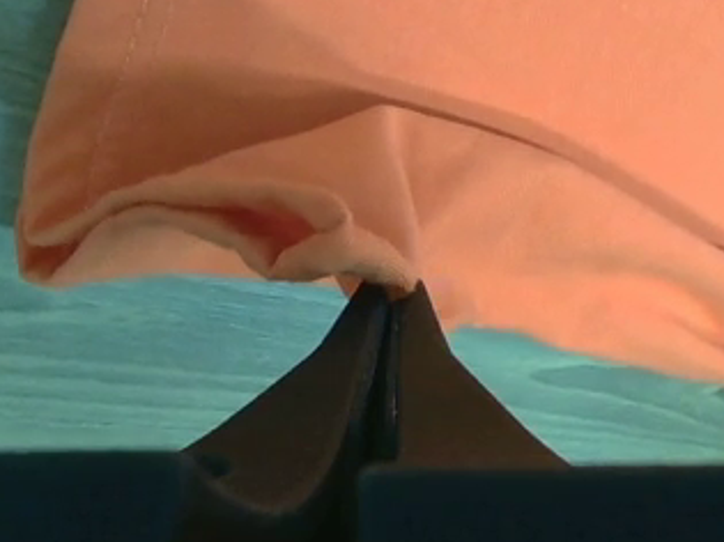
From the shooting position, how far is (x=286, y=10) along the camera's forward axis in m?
0.179

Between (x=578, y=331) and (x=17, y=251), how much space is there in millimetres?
165

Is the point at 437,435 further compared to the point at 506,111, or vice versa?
the point at 506,111

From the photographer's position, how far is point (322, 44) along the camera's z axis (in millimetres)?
187

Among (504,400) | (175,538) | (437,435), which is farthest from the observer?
(504,400)

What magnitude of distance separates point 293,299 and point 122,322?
0.133 feet

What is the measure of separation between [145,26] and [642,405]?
228 mm

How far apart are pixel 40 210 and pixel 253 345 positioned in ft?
0.222

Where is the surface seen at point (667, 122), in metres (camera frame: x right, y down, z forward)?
(0.085, -0.041, 0.243)

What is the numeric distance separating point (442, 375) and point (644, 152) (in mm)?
168

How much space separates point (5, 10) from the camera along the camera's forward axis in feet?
0.521

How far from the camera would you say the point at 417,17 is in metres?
0.192

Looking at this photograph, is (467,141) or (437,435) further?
(467,141)

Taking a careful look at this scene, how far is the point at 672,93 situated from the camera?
237 millimetres

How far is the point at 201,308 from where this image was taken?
0.214 m

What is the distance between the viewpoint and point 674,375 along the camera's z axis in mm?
317

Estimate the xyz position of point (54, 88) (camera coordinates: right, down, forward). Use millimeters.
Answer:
(-57, -34, 168)

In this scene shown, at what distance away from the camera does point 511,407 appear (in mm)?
288

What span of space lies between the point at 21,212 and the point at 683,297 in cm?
20.5

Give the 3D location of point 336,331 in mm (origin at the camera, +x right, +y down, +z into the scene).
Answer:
(-3, 8, 119)

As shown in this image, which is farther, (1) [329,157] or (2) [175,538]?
(1) [329,157]

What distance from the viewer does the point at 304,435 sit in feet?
0.279

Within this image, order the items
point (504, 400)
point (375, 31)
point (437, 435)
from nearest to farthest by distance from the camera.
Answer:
point (437, 435) → point (375, 31) → point (504, 400)
